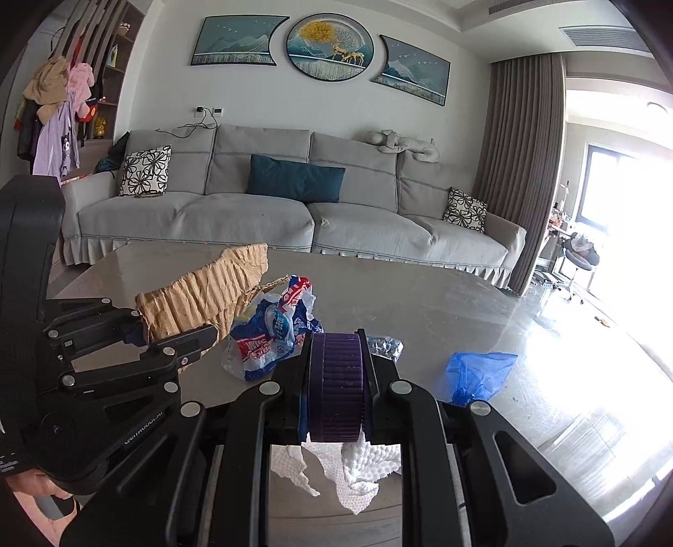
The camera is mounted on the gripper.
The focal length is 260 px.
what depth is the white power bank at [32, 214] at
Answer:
no white power bank in this image
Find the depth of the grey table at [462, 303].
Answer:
650 mm
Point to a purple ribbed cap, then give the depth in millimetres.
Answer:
[335, 378], 86 mm
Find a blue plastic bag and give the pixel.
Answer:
[480, 372]
